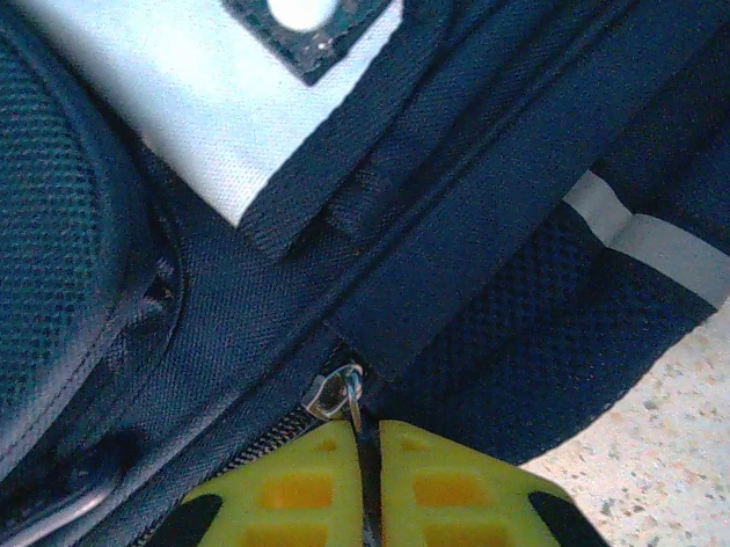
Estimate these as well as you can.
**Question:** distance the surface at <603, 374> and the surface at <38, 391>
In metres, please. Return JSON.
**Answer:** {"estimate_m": 0.113}

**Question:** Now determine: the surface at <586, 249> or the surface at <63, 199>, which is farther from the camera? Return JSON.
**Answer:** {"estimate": "surface at <586, 249>"}

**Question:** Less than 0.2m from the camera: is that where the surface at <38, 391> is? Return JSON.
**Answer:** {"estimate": true}

